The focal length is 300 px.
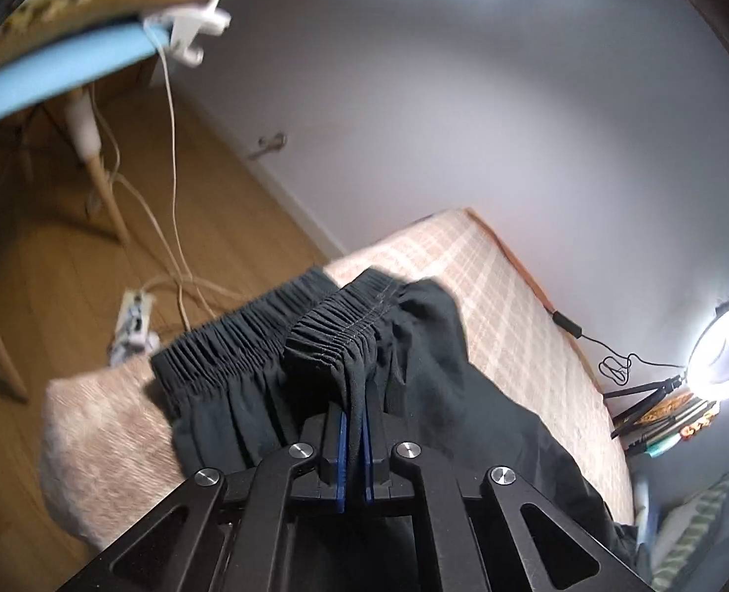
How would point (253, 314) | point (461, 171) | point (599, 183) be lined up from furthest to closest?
1. point (461, 171)
2. point (599, 183)
3. point (253, 314)

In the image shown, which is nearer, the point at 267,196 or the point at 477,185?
the point at 477,185

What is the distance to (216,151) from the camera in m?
0.739

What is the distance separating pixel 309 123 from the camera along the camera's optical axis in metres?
0.641

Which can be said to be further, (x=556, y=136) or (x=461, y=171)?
(x=461, y=171)

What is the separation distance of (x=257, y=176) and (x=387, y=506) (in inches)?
34.13

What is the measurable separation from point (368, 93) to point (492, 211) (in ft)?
1.167

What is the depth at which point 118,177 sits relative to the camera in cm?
49.4

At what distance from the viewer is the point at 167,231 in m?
0.520

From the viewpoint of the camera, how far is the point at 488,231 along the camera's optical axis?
1.623ft

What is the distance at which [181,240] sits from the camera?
0.531m

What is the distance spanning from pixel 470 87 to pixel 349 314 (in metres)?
0.546

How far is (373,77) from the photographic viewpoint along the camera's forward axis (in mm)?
523

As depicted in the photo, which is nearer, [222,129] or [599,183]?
[599,183]

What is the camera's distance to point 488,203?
1.724 feet

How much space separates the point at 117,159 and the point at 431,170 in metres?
0.733

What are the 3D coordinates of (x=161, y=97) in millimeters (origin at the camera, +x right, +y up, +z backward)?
(-712, 731, -729)

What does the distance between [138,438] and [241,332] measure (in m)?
0.063

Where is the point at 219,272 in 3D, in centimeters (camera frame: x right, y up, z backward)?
(-28.5, 4.9, -55.2)

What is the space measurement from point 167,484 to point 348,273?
15.9 cm

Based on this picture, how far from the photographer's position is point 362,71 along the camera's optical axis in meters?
0.526

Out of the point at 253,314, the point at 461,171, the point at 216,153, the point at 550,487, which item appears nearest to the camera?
the point at 253,314

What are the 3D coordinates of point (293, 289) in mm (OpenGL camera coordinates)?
(-33, 3, -140)
